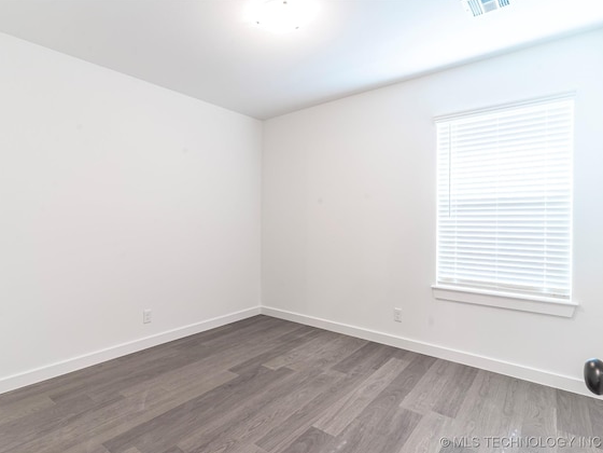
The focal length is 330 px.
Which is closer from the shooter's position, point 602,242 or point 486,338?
point 602,242

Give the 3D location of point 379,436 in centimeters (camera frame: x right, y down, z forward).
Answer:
(46, 125, 196)

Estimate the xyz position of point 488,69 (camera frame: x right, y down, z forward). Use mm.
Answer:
(1584, -1332, 2809)

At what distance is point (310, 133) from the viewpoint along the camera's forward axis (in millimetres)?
4023

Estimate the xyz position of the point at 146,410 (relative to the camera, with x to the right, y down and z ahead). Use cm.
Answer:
(-104, 124, 217)

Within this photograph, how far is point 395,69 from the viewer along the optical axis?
9.81 ft

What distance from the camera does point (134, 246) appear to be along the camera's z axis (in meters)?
3.16

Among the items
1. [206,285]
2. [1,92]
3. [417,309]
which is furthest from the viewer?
[206,285]

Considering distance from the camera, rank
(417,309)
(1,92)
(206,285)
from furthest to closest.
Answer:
1. (206,285)
2. (417,309)
3. (1,92)

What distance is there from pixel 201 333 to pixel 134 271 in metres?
1.08

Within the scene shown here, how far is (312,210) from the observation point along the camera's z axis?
4021 millimetres

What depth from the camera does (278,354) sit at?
124 inches

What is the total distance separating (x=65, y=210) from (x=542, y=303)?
391 cm

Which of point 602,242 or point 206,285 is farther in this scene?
point 206,285

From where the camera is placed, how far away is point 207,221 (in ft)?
12.6

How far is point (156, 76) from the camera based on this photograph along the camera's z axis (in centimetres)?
308

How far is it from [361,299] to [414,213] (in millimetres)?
1101

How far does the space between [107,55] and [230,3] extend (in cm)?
133

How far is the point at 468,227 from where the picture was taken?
2944 millimetres

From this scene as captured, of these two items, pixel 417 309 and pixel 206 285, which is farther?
pixel 206 285

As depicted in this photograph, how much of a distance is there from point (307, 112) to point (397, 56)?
150 centimetres

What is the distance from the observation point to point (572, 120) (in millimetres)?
2481

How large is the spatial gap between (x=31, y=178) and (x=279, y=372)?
8.31ft
